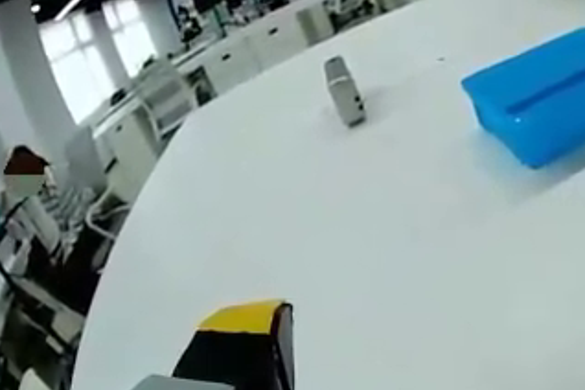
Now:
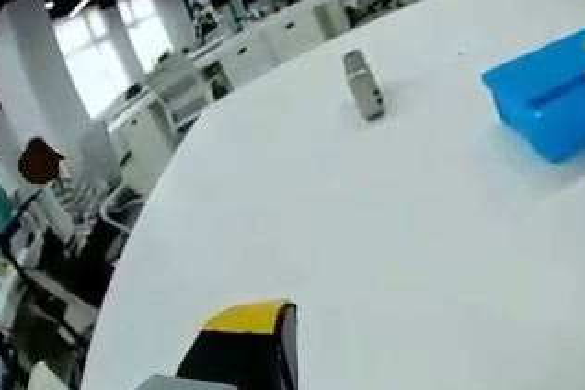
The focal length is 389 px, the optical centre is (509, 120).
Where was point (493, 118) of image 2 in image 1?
[474, 124]
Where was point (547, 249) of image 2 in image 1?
[526, 254]
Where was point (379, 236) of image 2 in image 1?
[360, 242]
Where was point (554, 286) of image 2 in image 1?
[534, 291]
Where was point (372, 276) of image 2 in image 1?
[353, 283]
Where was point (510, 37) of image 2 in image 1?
[491, 43]
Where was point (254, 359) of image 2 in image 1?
on the gripper
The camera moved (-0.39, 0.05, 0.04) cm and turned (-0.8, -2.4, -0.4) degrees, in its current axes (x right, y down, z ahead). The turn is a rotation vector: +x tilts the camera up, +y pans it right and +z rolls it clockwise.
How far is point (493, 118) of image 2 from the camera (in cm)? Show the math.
In image 1: (474, 124)
Lens distortion: small
Without the rotation = (474, 124) rotated by (0.8, 2.4, 0.4) degrees = (490, 118)
Disparity in x = 490 − 493 = -3 px, too small to triangulate
Depth by eye ≈ 41.6 cm
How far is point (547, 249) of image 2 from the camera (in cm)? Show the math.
In image 1: (526, 254)
Lens distortion: too large to triangulate
Depth by eye ≈ 25.2 cm
